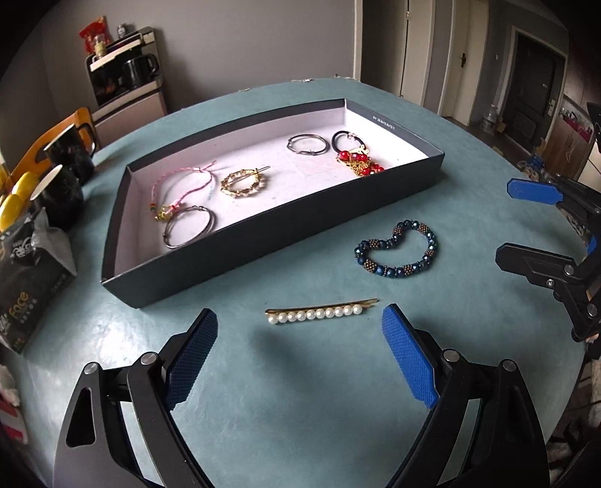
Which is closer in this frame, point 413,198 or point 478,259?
point 478,259

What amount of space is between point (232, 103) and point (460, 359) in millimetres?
528

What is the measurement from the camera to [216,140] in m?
0.237

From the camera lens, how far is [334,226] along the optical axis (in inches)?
6.97

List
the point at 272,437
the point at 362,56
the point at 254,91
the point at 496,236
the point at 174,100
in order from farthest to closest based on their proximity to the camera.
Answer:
the point at 362,56 > the point at 174,100 > the point at 254,91 > the point at 496,236 > the point at 272,437

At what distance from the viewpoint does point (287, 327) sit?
0.132m

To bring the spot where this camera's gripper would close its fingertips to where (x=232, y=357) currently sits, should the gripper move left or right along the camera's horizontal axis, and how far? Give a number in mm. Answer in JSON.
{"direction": "left", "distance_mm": 39}

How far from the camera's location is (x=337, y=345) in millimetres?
124

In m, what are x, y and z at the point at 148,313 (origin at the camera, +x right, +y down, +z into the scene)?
(-0.110, 0.047, 0.137)

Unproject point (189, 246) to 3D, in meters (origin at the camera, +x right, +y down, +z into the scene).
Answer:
(-0.063, -0.001, 0.121)

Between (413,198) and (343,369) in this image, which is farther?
(413,198)

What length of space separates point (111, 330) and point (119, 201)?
0.116 meters

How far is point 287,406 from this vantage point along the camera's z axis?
0.103m

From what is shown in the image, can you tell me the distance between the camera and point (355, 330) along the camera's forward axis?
128 millimetres

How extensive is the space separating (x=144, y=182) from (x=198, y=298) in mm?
180

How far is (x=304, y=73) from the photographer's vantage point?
3.985ft

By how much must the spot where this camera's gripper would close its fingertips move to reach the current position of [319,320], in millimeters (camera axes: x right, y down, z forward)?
(12, 8, 3)

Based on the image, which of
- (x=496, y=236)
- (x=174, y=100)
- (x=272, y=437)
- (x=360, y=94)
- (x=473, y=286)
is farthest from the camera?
(x=174, y=100)

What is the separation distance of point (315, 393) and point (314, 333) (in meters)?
0.036

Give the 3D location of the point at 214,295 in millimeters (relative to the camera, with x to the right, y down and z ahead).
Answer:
(-58, 31, 146)

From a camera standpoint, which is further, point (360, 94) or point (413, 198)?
point (360, 94)

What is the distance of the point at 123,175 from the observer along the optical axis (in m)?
0.184

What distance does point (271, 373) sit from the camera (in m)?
0.115

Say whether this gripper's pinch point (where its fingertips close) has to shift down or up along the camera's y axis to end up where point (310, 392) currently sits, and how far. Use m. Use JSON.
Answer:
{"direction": "down", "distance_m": 0.043}

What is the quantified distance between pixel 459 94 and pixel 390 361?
3663 mm

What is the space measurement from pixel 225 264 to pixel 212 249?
20 mm

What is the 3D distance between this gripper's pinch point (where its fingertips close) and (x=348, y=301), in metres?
0.032
